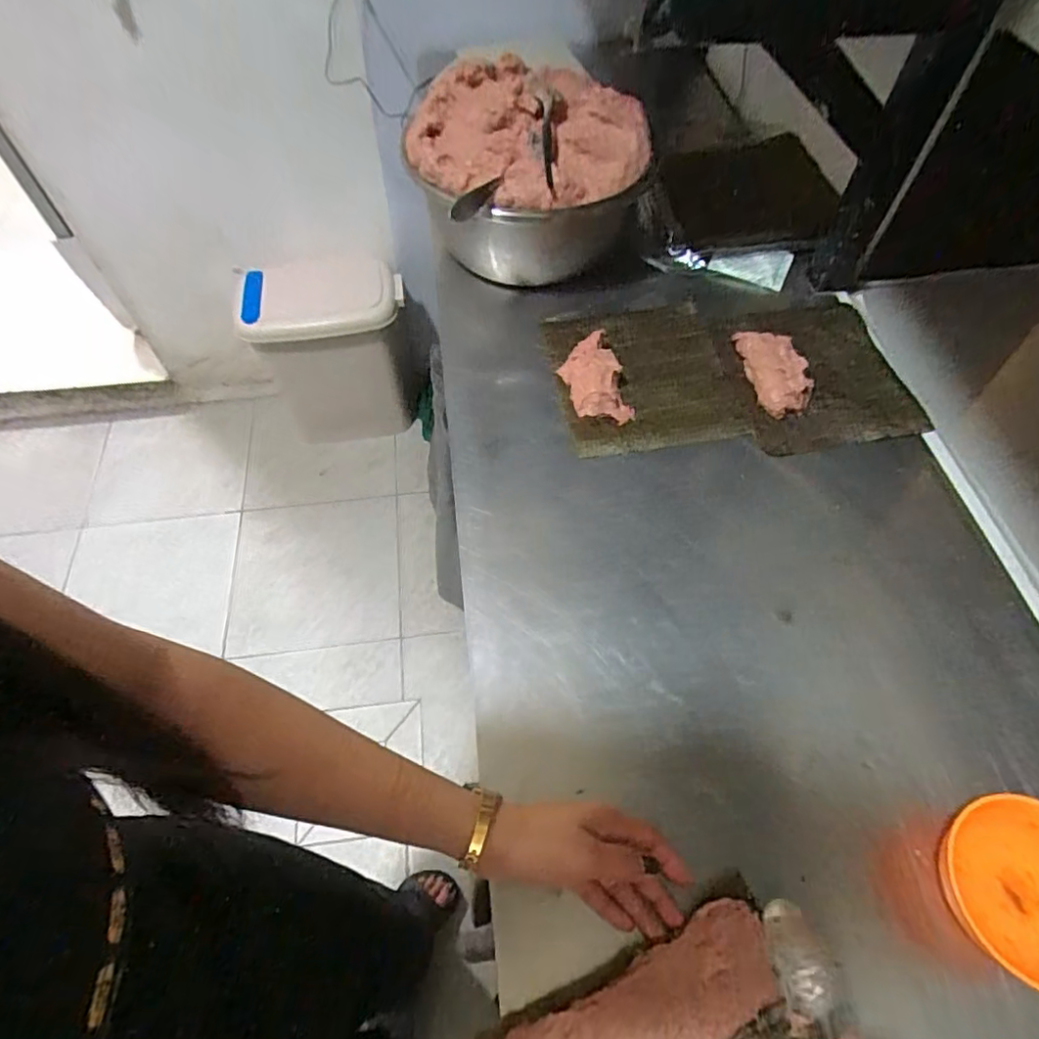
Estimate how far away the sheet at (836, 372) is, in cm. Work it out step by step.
Edge pixels: (713, 327), (932, 429)
Physical size ≈ 26.0 cm
Size in the image = sqrt((932 - 713)^2 + (429 - 327)^2) = 242 px
Focal length ≈ 590 px
Depth = focal length * physical size / size in the image = 590 * 26.0 / 242 = 63.4 cm
